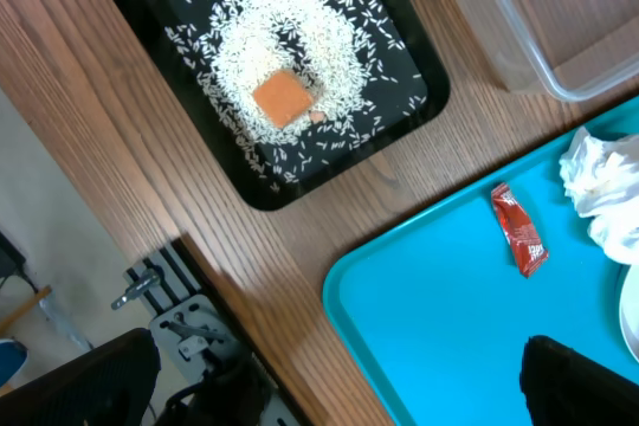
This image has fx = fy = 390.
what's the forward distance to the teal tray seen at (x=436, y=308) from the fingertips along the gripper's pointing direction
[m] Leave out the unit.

0.219

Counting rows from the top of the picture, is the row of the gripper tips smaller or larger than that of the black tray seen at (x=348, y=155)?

larger

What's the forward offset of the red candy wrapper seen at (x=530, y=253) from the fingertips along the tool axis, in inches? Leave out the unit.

8.4

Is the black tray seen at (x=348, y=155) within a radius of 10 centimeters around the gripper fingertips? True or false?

false

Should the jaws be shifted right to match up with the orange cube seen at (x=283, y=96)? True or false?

false

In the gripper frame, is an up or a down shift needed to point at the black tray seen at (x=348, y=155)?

down

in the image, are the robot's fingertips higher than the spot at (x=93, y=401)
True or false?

true

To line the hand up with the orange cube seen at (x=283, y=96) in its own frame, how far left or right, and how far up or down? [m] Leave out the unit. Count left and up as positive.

(0.045, 0.022)

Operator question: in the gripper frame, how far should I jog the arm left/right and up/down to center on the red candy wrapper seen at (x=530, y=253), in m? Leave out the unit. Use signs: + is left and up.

(-0.165, -0.105)

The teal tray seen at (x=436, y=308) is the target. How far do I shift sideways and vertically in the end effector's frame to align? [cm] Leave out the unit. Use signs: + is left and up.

(-9.1, -17.0)

